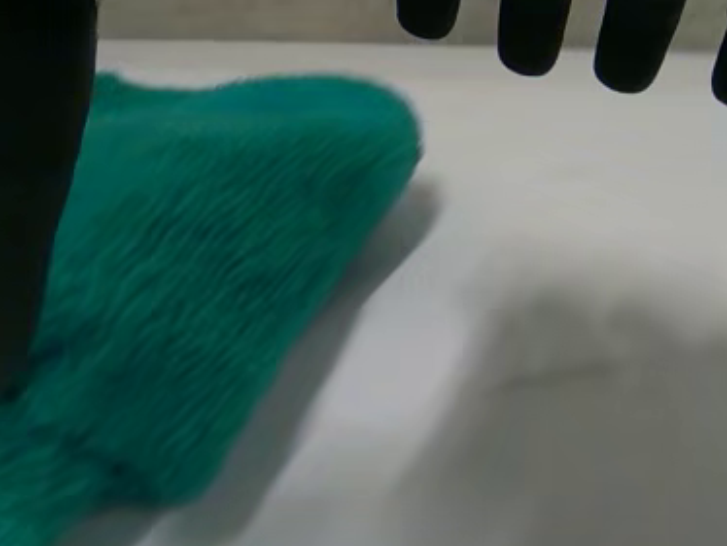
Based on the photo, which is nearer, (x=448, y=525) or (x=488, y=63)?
(x=448, y=525)

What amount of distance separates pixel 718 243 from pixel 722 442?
112 millimetres

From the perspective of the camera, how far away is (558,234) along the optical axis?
269mm

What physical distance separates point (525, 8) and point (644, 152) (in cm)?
23.5

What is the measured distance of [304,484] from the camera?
15.9 cm

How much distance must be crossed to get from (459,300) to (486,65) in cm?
38.4

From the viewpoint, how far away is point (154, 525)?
0.152 metres

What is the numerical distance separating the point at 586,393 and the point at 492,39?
0.550 m

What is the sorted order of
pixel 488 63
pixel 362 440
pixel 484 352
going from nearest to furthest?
pixel 362 440, pixel 484 352, pixel 488 63

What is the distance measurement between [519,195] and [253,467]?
0.600 ft

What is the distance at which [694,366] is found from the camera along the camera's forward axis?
0.188 metres

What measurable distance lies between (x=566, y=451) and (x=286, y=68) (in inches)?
19.82

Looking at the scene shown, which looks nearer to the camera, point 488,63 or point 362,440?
point 362,440

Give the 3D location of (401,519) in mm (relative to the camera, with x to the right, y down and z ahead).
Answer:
(7, 48, 146)

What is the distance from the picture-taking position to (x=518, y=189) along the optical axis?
31.4cm

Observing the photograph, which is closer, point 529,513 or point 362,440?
point 529,513

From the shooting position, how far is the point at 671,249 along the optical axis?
0.827 ft

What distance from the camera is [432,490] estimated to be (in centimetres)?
15.3

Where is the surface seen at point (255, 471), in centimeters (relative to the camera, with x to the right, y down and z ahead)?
(-2.3, 4.3, 16.4)

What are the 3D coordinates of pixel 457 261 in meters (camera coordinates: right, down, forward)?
(0.031, -0.004, 0.254)

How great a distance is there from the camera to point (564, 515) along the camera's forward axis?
0.144 metres

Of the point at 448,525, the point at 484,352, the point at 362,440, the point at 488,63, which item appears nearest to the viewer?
the point at 448,525

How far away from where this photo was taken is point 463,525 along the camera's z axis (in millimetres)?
144
